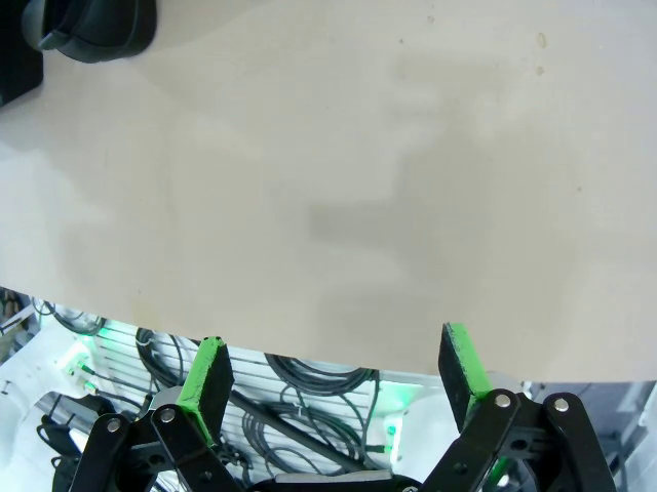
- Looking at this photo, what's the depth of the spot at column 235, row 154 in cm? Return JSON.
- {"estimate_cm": 28.3}
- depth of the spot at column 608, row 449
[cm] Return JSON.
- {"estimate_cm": 130.7}
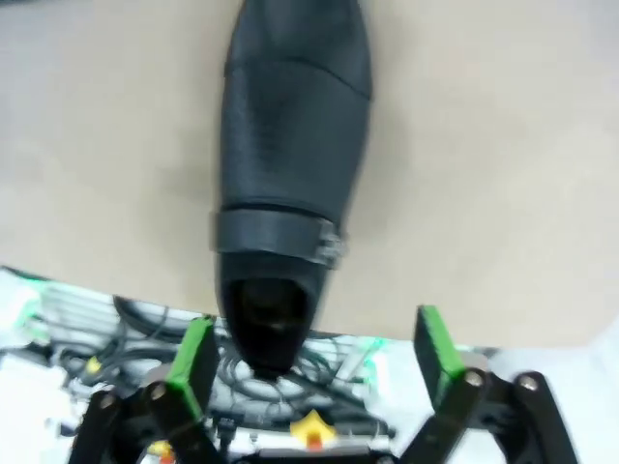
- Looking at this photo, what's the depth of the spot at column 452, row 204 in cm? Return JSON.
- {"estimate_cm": 26.6}
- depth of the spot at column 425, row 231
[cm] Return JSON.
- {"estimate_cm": 28.2}
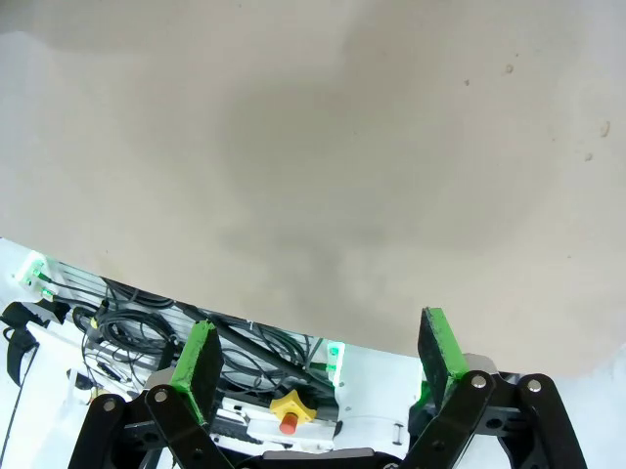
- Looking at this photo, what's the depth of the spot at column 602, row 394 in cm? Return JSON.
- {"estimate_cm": 102.2}
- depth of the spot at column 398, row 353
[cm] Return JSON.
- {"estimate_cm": 35.3}
